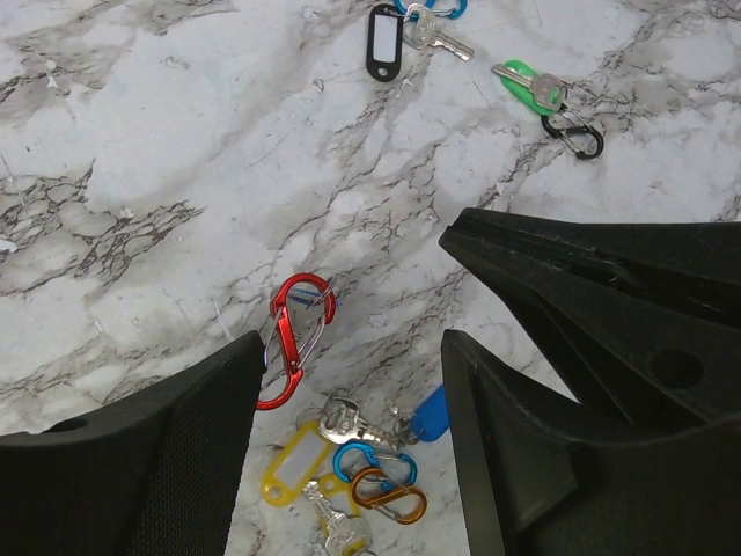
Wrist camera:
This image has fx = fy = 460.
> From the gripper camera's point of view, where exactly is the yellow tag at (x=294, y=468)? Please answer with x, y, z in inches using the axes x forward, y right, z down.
(9.5, -1.7, 3.9)
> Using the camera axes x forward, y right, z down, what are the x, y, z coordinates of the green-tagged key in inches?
(12.2, 4.5, -5.2)
